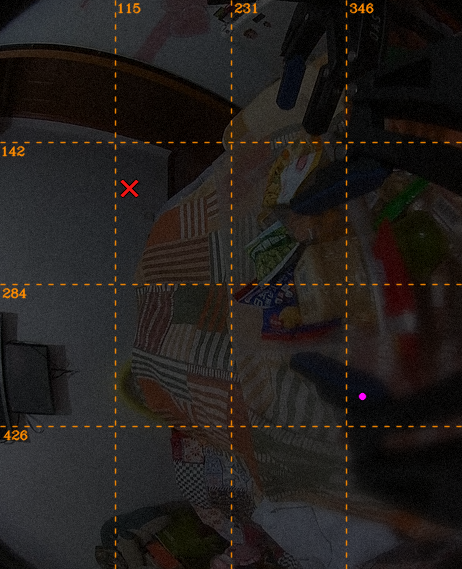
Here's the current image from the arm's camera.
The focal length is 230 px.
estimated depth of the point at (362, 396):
65 millimeters.
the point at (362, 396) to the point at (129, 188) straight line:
2013 millimeters.
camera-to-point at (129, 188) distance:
1673 millimeters.
